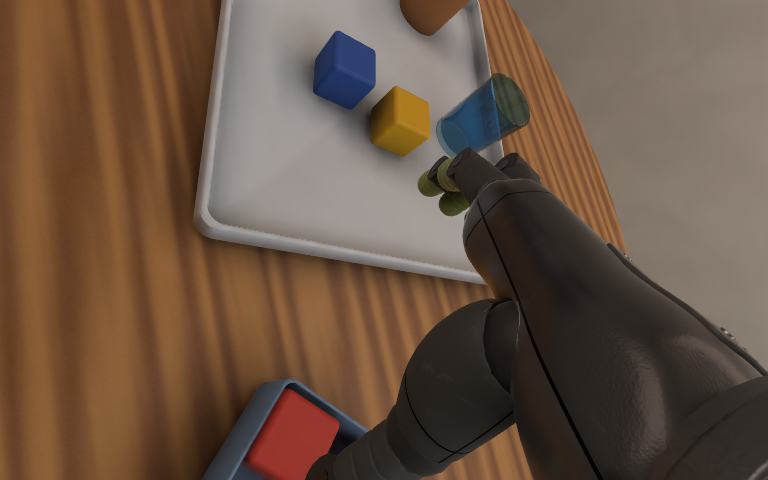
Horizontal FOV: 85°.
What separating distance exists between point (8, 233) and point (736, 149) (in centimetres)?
211.0

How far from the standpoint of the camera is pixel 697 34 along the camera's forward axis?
5.485 ft

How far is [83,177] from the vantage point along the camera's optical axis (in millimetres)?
300

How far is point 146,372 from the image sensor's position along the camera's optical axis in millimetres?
286

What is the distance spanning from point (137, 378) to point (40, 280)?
0.087 metres

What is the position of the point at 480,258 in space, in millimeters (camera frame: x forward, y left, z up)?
(120, -27, -5)

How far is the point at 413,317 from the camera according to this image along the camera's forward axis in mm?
436

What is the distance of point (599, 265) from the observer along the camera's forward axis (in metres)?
0.092

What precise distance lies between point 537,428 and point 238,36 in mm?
439

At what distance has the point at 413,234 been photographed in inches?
18.27

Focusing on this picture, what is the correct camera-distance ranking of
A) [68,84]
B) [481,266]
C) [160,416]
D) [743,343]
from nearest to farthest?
[481,266] < [160,416] < [68,84] < [743,343]

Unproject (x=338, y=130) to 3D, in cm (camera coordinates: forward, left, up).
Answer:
(44.7, 4.8, 11.6)

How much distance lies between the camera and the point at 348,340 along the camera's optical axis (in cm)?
38.3

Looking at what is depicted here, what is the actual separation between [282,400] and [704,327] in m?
0.257

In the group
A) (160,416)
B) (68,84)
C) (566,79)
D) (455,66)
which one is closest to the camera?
(160,416)

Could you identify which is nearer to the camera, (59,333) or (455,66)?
(59,333)

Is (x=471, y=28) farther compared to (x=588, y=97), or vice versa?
(x=588, y=97)

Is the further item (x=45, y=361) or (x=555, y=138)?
(x=555, y=138)

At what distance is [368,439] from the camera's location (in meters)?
0.128

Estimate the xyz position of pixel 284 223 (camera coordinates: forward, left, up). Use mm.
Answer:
(375, 88, 15)

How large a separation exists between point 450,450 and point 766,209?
2.030m

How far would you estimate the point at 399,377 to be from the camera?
0.403 meters

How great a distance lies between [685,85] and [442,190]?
2019mm
